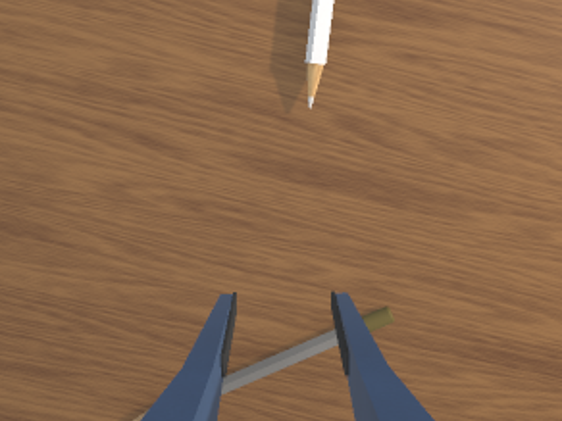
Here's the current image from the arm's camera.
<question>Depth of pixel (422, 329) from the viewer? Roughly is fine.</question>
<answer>11 inches.</answer>
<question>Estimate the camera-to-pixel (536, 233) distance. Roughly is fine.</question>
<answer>10 inches.</answer>
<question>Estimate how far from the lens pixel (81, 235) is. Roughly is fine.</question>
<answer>10 inches.</answer>
